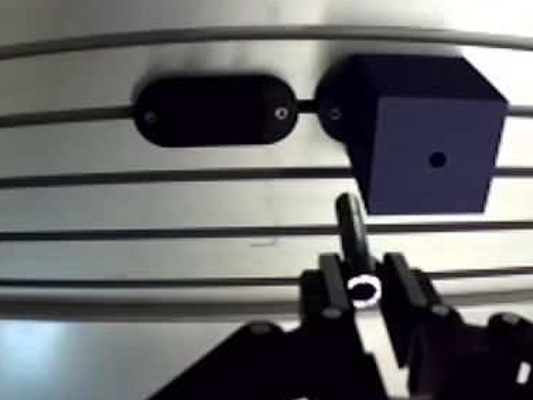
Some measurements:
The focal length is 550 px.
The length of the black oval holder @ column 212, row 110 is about 4.2 inches.
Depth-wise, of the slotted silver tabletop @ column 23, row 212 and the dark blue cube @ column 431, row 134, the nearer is the dark blue cube.
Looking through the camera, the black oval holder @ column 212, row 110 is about 12.8 inches away.
